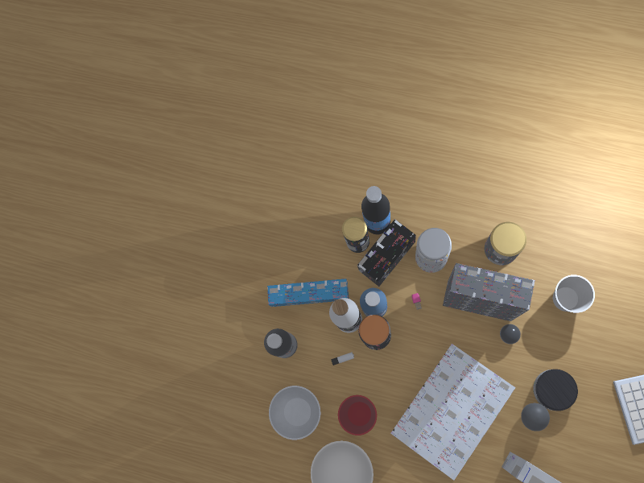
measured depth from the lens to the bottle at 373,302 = 1.37 metres
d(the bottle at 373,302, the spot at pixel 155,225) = 0.58 metres
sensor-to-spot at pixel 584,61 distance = 1.57 metres
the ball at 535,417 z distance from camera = 1.35 metres
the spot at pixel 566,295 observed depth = 1.45 metres
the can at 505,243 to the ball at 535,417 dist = 0.36 metres
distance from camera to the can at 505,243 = 1.38 metres
